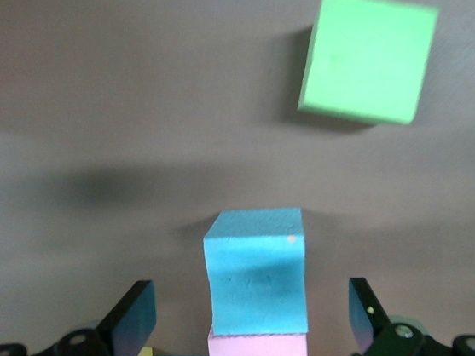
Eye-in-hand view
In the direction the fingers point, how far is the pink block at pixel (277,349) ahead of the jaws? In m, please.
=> Approx. 0.019 metres
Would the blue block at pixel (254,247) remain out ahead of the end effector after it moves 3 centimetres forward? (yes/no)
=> No
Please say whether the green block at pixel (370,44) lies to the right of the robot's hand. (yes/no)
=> Yes
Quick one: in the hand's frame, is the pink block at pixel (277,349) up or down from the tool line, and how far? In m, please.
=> Down: 0.050 metres
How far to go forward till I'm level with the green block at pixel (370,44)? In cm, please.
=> Approx. 2.3 centimetres
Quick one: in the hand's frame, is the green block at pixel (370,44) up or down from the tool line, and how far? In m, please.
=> Up: 0.120 metres
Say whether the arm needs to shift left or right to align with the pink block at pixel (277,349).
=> Right
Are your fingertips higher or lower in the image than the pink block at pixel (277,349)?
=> Higher
